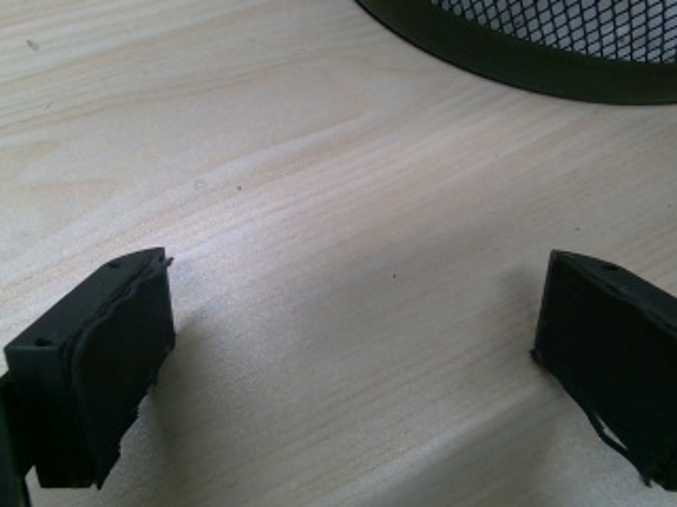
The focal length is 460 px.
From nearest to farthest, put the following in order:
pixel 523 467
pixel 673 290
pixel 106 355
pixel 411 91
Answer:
pixel 106 355
pixel 523 467
pixel 673 290
pixel 411 91

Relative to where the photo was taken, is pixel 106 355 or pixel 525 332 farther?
pixel 525 332

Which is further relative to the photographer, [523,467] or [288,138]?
[288,138]

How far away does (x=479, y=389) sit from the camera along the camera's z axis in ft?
0.332

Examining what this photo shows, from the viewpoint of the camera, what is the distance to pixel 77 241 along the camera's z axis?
0.113 metres

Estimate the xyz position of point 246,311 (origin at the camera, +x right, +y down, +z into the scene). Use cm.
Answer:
(-2.2, 1.4, 10.7)

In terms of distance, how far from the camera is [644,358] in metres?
0.069

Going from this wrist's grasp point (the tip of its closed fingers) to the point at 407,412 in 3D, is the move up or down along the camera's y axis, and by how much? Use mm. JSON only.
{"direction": "down", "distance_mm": 26}

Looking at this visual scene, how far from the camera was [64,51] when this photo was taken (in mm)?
144

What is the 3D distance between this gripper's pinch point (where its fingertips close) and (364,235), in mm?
13

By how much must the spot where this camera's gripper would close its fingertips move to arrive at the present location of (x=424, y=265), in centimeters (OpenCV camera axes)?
(1.7, -0.5, 0.1)

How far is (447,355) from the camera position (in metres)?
0.104

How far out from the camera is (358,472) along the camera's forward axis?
0.092 m

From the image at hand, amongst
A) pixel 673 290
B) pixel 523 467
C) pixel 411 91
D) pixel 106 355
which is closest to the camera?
pixel 106 355

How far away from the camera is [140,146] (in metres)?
0.127

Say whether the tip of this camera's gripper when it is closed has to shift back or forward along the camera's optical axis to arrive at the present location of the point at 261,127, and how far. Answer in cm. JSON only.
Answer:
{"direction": "forward", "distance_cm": 1.9}

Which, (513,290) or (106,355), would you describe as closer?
(106,355)

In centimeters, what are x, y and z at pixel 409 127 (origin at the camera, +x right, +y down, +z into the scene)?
(2.0, -3.7, 13.5)

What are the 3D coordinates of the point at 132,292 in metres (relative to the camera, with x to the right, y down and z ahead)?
(-0.034, 0.006, 0.073)

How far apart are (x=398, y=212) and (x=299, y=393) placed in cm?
5.3

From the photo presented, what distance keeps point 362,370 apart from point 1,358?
0.265 ft

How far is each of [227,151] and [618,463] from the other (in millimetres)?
119

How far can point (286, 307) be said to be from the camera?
108mm

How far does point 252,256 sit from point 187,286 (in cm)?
1.7

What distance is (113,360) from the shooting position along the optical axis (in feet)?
0.220

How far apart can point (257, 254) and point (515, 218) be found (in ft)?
0.221
